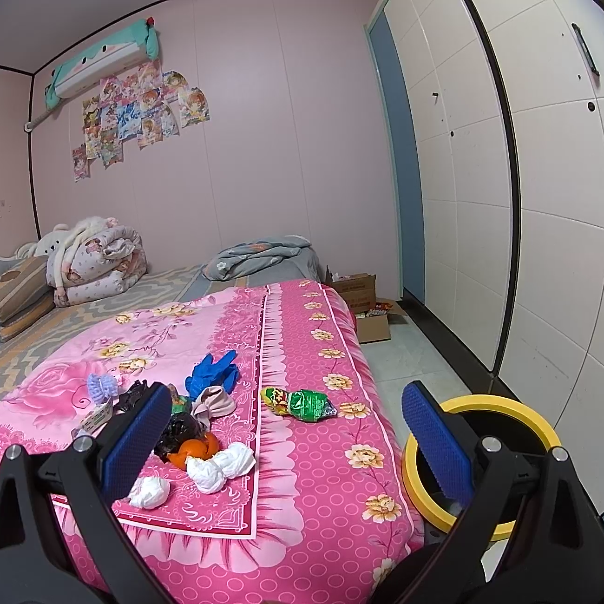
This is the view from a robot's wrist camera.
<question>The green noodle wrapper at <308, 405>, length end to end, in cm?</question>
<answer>I make the green noodle wrapper at <308, 405> about 10.3 cm.</answer>
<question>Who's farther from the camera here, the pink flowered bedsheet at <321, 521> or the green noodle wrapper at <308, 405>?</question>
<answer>The green noodle wrapper is more distant.</answer>
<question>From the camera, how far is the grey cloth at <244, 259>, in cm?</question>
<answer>Looks like 142.0 cm.</answer>
